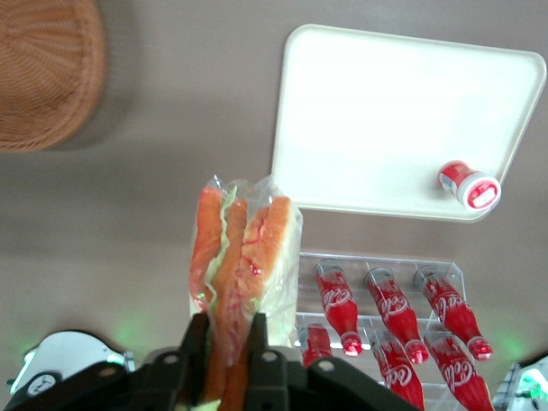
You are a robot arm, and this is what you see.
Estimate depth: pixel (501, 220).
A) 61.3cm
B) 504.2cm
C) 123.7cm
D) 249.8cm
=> A
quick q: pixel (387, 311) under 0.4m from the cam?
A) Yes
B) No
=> B
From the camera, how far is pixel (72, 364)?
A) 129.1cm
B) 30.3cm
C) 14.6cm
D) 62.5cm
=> D
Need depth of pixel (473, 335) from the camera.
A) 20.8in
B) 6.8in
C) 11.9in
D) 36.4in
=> A
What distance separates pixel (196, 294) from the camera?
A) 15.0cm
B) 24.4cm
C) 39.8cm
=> A
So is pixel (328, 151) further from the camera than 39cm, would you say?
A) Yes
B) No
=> A
